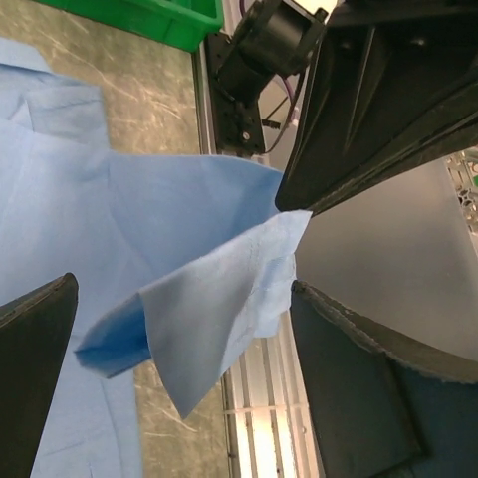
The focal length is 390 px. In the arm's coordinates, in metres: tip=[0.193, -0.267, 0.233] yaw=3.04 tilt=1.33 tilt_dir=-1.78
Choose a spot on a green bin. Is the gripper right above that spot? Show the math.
Green bin: pixel (177, 24)
Going straight down, the gripper lands at: (182, 287)
Error right in the image: about 0.048 m
Error up in the image: about 0.399 m
Image right, in the arm's axes = (cos(yaw), sin(yaw)) = (cos(3.04), sin(3.04)) = (-0.995, 0.101)
Image up, in the arm's axes = (-sin(yaw), cos(yaw)) = (-0.101, -0.995)
Move = error right * image right + error up * image up = 0.048 * (-0.995, 0.101) + 0.399 * (-0.101, -0.995) = (-0.088, -0.392) m
Goal = tip + move = (0.193, -0.267) + (-0.088, -0.392) = (0.105, -0.659) m
Length of the move = sqrt((-0.088)^2 + (-0.392)^2) = 0.402 m
Lined up (within 0.02 m)? 0.402 >= 0.02, so no
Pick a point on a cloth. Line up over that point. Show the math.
Cloth: pixel (7, 193)
Going straight down, the gripper lands at: (182, 287)
Error right in the image: about -0.094 m
Error up in the image: about 0.137 m
Image right, in the arm's axes = (cos(yaw), sin(yaw)) = (cos(3.04), sin(3.04)) = (-0.995, 0.101)
Image up, in the arm's axes = (-sin(yaw), cos(yaw)) = (-0.101, -0.995)
Move = error right * image right + error up * image up = -0.094 * (-0.995, 0.101) + 0.137 * (-0.101, -0.995) = (0.080, -0.146) m
Goal = tip + move = (0.193, -0.267) + (0.080, -0.146) = (0.273, -0.413) m
Length of the move = sqrt(0.080^2 + (-0.146)^2) = 0.166 m
Lined up to begin with (within 0.02 m)? 0.166 >= 0.02, so no
